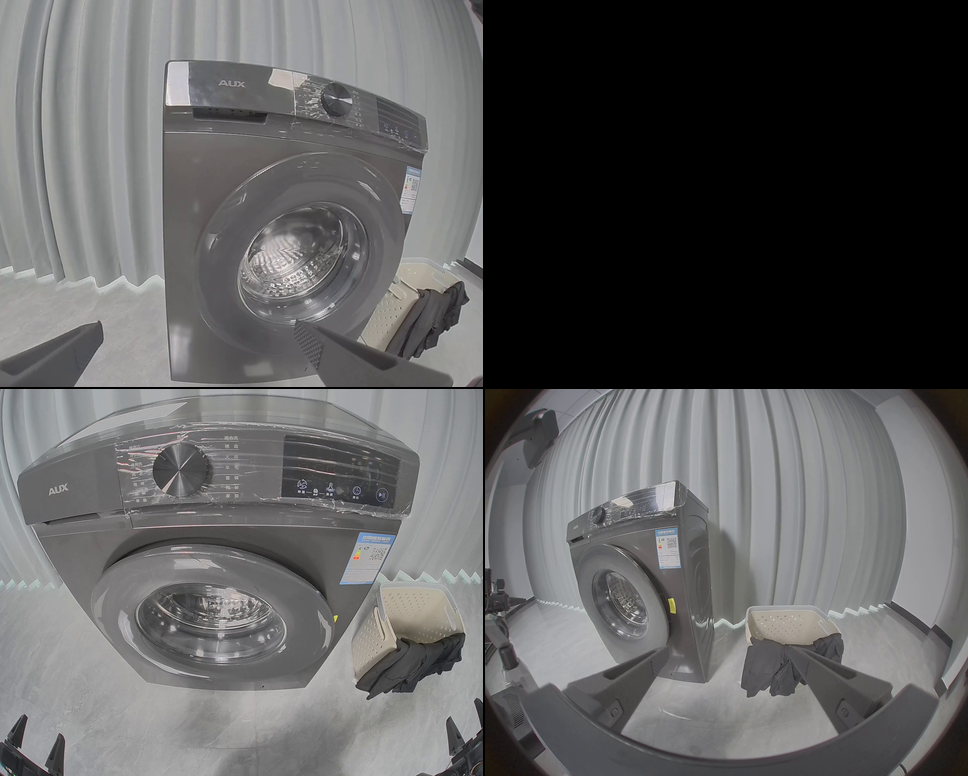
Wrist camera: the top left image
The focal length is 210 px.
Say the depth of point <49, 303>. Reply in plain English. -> Estimated at 602 millimeters.
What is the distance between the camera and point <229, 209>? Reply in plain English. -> Roughly 333 millimeters from the viewpoint.
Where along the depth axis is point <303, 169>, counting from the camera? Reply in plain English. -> About 344 millimeters from the camera.
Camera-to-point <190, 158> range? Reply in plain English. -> Around 335 millimeters.
